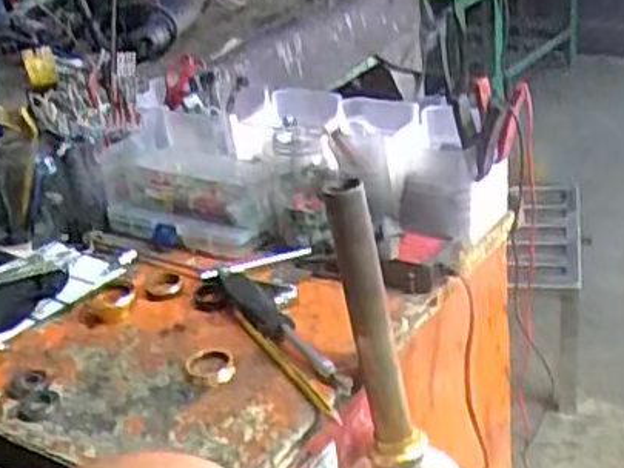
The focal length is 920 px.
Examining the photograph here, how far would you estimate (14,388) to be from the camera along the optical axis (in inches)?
27.36

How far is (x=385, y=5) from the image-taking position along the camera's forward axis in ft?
4.456

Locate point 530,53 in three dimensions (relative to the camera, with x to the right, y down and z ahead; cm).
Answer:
(64.8, -53.6, 269.2)

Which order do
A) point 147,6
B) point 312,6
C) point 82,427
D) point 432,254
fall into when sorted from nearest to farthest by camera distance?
1. point 82,427
2. point 432,254
3. point 147,6
4. point 312,6

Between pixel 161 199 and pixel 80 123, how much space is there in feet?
0.360

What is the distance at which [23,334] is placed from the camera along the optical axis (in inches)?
29.95

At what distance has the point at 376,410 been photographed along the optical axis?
68.7cm

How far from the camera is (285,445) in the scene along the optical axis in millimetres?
608

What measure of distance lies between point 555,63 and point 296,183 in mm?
2103

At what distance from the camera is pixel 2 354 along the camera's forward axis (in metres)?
0.739

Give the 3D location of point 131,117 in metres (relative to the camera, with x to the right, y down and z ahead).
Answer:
(-0.184, -0.119, 0.935)

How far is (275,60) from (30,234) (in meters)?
0.503

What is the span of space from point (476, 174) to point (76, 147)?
0.389 metres

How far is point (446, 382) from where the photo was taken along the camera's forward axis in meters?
0.825

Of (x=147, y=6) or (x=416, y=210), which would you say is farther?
(x=147, y=6)

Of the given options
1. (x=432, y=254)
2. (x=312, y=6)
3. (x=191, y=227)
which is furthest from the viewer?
(x=312, y=6)

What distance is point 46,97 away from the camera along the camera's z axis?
2.966 feet

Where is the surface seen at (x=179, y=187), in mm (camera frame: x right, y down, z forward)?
(-127, -45, 878)

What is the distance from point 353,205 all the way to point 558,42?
225.5 centimetres

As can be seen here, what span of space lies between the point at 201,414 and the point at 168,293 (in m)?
0.174

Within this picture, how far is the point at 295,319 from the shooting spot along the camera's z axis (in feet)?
2.455

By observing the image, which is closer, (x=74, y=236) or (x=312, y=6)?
(x=74, y=236)

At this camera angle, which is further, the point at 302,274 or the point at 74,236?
the point at 74,236
